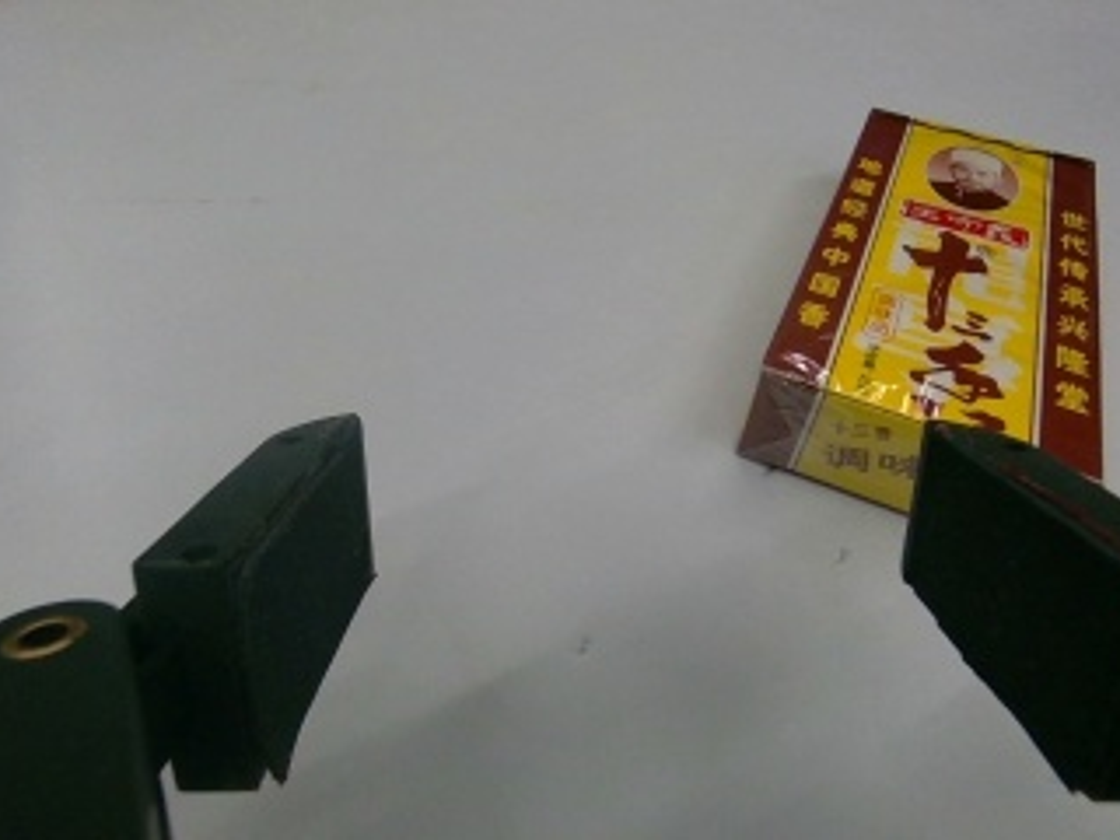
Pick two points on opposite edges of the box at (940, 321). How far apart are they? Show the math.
Actual size ≈ 5.7 cm
Edge pixels: (796, 287), (1098, 360)
Size in the image = sqrt((1098 - 796)^2 + (360 - 287)^2) = 311 px
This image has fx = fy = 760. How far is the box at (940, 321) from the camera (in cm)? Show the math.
Depth = focal length * actual size / size in the image = 760 * 5.7 / 311 = 13.9 cm
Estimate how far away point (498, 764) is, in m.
0.111
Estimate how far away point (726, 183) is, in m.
0.224
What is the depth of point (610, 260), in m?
0.196
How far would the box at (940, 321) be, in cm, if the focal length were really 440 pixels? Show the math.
Depth = focal length * actual size / size in the image = 440 * 5.7 / 311 = 8.1 cm
